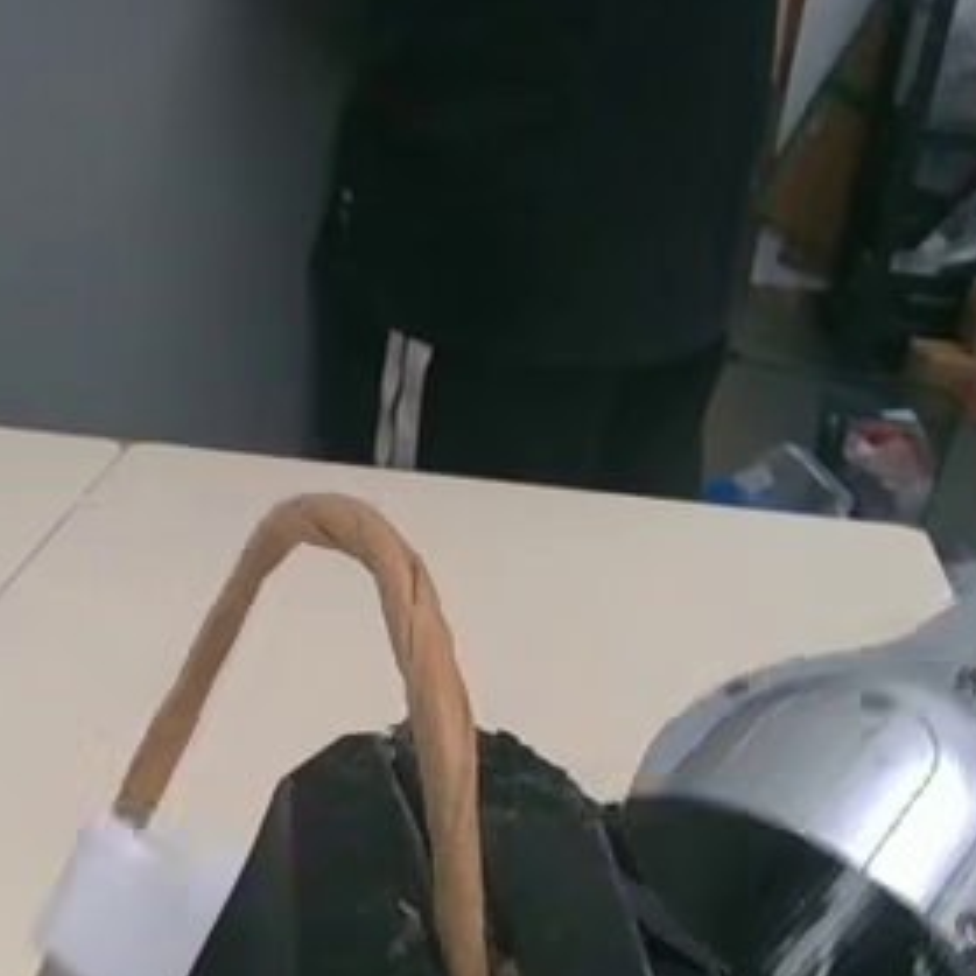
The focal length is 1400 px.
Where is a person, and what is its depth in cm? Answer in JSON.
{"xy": [568, 141], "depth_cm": 85.8}
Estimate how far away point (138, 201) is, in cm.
95.6
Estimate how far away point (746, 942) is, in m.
0.161
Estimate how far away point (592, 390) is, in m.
0.923
